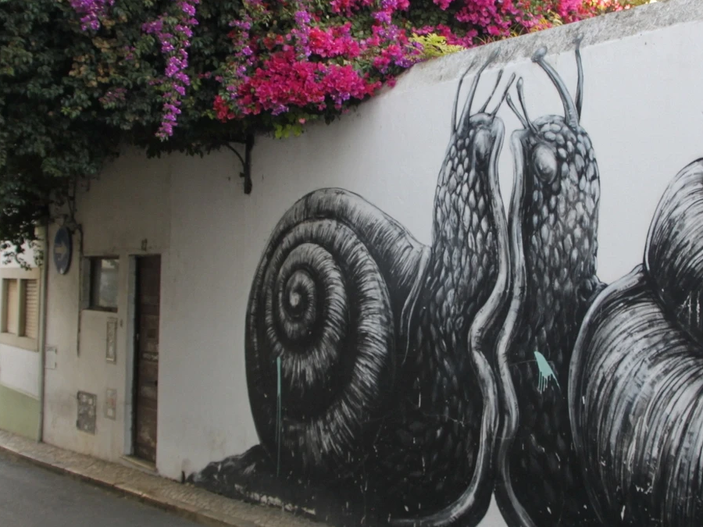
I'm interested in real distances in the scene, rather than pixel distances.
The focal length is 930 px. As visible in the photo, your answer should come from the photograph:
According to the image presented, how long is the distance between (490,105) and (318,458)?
323 centimetres

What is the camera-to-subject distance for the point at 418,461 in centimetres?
666

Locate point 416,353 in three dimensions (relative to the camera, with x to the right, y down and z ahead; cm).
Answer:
(48, 65, 672)

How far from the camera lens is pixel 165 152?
9.76 m

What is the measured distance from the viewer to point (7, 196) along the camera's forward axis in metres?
7.61

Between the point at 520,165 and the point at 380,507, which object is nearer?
the point at 520,165

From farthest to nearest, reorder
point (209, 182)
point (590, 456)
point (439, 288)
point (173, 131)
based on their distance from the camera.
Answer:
point (209, 182) > point (173, 131) > point (439, 288) > point (590, 456)

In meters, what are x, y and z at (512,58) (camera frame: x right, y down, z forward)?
(1.07, -1.38, 6.12)

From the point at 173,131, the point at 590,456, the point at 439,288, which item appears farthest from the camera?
the point at 173,131

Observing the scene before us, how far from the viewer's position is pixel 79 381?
11884mm

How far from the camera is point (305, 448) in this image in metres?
7.77

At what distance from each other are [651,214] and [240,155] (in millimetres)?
4541

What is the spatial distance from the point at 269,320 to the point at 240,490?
1.61 meters

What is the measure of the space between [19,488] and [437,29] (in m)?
6.49

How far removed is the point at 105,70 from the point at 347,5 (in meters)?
1.98

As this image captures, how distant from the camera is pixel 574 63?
564 centimetres

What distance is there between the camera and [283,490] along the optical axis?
805cm

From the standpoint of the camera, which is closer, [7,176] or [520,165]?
[520,165]

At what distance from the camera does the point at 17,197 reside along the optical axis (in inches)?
315

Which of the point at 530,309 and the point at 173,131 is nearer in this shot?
the point at 530,309

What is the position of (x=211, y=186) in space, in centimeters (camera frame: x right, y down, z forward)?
(-133, -75, 914)

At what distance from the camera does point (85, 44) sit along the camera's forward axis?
7181 mm

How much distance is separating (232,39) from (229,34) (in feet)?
0.32
